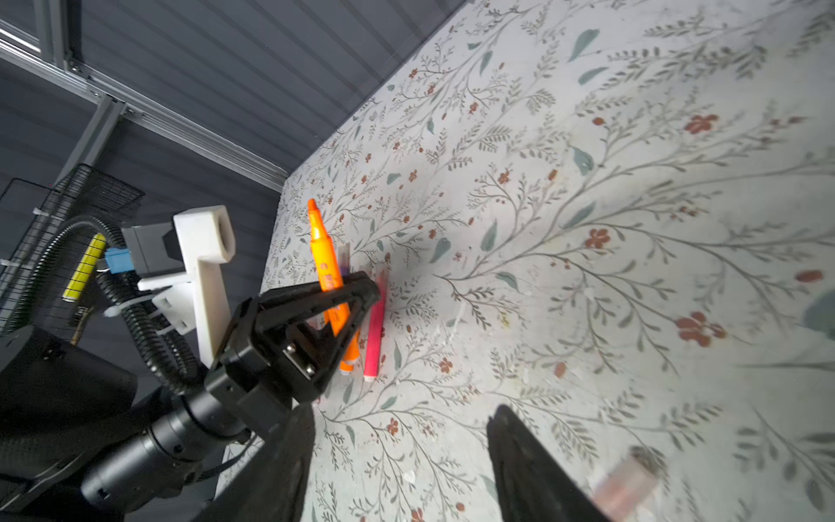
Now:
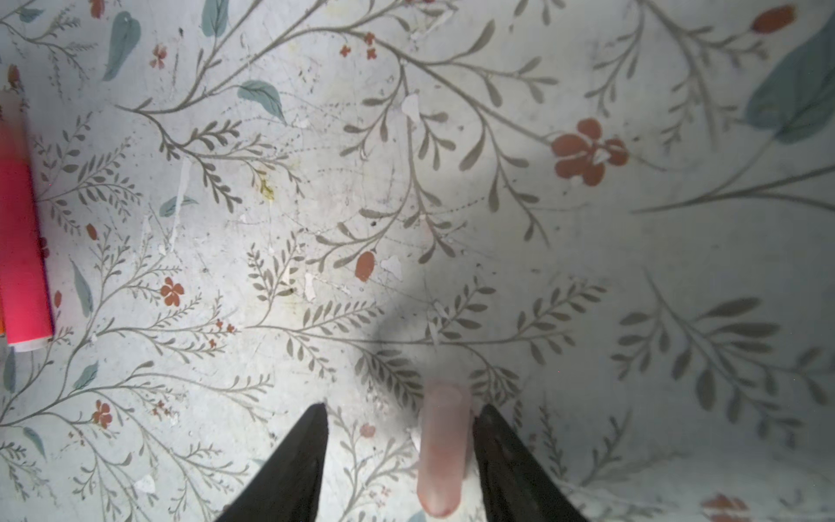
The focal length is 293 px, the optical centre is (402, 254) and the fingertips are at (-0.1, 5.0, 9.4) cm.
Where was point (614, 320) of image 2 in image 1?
[732, 432]
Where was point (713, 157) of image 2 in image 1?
[785, 342]
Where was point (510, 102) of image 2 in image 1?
[647, 297]
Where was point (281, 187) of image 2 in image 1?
[513, 321]
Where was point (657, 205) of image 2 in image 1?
[751, 364]
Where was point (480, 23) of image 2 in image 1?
[627, 260]
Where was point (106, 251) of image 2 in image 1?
[414, 338]
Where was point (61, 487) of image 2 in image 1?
[358, 466]
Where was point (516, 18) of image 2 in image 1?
[648, 259]
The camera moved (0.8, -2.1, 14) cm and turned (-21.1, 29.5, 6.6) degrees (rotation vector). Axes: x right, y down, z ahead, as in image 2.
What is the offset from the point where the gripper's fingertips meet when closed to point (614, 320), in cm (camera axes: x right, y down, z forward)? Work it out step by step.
In image 1: (732, 432)
Lens distortion: small
Without the rotation = (732, 432) rotated by (21.1, -29.5, -6.6) degrees = (493, 259)
Disparity in x = 493 − 614 = -121 px
Pixels from centre = 493 − 402 = 91 px
Depth = (focal length × move right − pixels from centre × move ahead) ÷ disparity = (293 × 0.8 − 91 × 14) ÷ (-121) = (234.4 − 1274) ÷ (-121) = -1039.6 ÷ (-121) = 8.6 cm
Right of the camera ≈ 6.3 cm
Down from the camera ≈ 1.8 cm
From the fingertips = (right, down, depth) − fingertips = (6.3, 1.8, 8.6) − (-0.1, 5.0, 9.4) = (6.4, -3.2, -0.8) cm
If I closed now, would that point be between the fingertips? no
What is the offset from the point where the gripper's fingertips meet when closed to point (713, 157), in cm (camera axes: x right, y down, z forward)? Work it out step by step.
In image 1: (785, 342)
Lens distortion: small
Without the rotation = (785, 342) rotated by (21.1, -29.5, -6.6) degrees = (525, 197)
Disparity in x = 525 − 713 = -188 px
Pixels from centre = 525 − 402 = 123 px
Depth = (focal length × move right − pixels from centre × move ahead) ÷ disparity = (293 × 0.8 − 123 × 14) ÷ (-188) = (234.4 − 1722) ÷ (-188) = -1487.6 ÷ (-188) = 7.9 cm
Right of the camera = (x − centre x) × depth ÷ focal length = (713 − 402) × 7.9 ÷ 293 = 8.4 cm
Down from the camera = (y − centre y) × depth ÷ focal length = (157 − 254) × 7.9 ÷ 293 = -2.6 cm
From the fingertips = (right, down, depth) − fingertips = (8.4, -2.6, 7.9) − (-0.1, 5.0, 9.4) = (8.5, -7.6, -1.5) cm
If I closed now, would that point be between the fingertips? no
